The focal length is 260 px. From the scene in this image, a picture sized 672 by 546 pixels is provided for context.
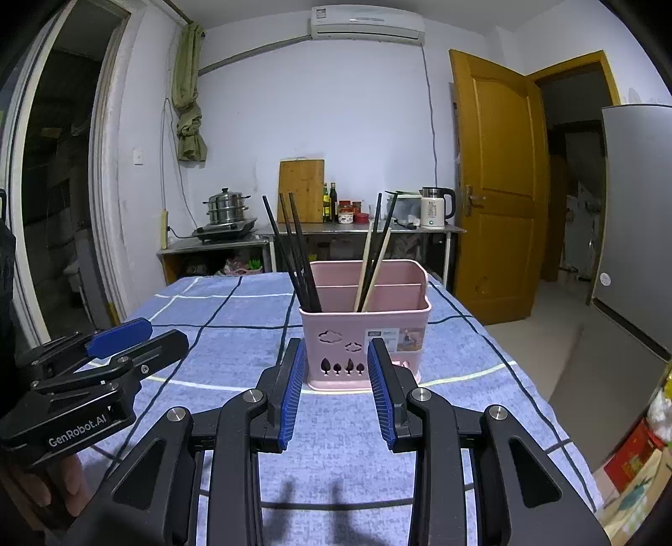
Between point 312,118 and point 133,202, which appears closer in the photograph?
point 133,202

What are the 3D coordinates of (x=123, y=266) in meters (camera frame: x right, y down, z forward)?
(-1.131, -0.090, 1.049)

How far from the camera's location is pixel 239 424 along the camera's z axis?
6.2 centimetres

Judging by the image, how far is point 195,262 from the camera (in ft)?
4.94

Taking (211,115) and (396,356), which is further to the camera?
(211,115)

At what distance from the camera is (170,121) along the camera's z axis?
1.25 m

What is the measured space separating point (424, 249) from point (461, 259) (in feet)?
0.98

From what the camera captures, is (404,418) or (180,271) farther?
(180,271)

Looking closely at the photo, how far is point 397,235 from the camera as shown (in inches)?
63.02

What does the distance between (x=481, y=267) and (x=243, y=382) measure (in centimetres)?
165.5

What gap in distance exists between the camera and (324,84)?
1.43m

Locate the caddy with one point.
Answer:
(366, 336)

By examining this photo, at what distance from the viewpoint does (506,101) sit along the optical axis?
1118mm

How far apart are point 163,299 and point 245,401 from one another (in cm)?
66.0

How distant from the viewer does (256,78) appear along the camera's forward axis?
54.68 inches

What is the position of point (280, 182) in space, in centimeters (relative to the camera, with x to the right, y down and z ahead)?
(-36.5, -68.4, 165.7)

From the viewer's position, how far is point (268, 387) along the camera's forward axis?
0.274ft

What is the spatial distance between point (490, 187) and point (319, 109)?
4.118 feet
